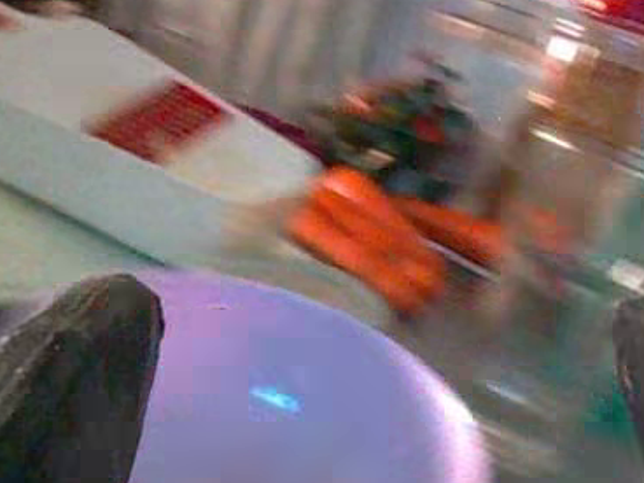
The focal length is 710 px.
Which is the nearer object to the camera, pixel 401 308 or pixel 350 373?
pixel 350 373

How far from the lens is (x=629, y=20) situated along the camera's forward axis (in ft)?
1.914

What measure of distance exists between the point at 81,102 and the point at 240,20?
66.5 cm

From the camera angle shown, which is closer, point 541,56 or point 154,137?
point 154,137

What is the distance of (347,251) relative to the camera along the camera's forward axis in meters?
0.471

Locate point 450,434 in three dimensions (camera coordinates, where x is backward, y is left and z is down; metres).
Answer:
(-0.220, -0.040, 0.061)

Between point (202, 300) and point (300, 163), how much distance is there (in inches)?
6.26

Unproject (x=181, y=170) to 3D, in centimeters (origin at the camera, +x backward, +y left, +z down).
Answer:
(-39.0, 7.6, -3.8)

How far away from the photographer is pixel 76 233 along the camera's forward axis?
380 mm

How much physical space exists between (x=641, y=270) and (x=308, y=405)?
0.550 feet

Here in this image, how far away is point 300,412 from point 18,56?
0.998 feet

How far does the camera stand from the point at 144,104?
1.390 feet

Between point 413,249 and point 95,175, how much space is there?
0.724 ft

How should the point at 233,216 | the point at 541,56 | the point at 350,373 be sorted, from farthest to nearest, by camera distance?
the point at 541,56 > the point at 233,216 > the point at 350,373

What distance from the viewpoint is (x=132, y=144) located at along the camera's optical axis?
0.395 metres

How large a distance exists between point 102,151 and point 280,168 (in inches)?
3.74

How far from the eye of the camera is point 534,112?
0.623m

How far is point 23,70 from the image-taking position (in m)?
0.423

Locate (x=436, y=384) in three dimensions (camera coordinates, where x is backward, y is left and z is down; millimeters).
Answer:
(-242, -39, 49)

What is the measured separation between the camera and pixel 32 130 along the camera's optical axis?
1.253ft

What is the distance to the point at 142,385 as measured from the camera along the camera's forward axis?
0.307 ft

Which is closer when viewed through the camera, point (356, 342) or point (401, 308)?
point (356, 342)

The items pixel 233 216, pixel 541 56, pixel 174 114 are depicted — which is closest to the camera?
pixel 233 216
